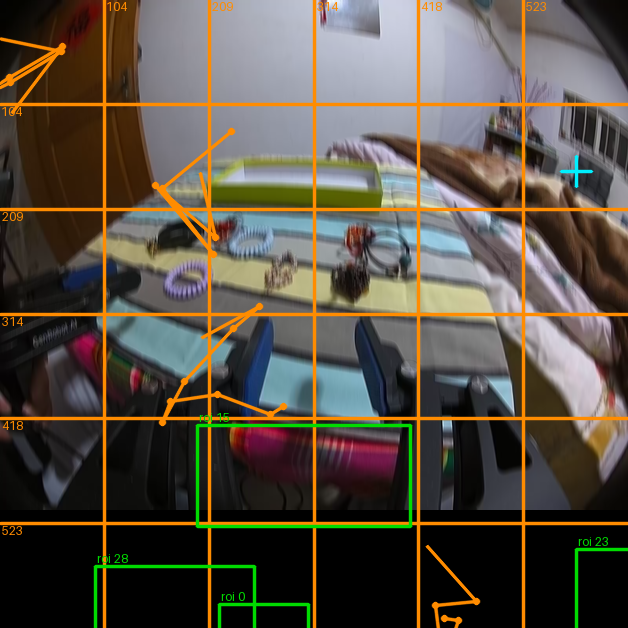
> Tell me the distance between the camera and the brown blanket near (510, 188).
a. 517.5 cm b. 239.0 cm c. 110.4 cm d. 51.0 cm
d
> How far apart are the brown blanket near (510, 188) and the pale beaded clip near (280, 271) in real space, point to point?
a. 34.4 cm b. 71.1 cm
b
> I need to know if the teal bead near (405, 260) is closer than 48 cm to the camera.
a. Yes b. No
a
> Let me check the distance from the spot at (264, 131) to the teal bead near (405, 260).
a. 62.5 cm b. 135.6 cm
b
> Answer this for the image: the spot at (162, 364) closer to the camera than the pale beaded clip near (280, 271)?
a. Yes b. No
a
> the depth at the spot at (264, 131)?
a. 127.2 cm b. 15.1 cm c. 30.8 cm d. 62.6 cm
a
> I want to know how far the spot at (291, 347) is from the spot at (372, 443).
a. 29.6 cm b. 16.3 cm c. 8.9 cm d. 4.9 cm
c
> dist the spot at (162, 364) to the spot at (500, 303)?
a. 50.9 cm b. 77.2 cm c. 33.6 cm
a
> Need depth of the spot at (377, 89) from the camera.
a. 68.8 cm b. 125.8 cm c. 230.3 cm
b
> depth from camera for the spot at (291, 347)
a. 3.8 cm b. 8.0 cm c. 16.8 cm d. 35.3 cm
c
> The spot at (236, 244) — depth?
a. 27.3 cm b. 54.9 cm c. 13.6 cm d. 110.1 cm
a
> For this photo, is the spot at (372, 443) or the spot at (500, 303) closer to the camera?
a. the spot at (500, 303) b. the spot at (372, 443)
b
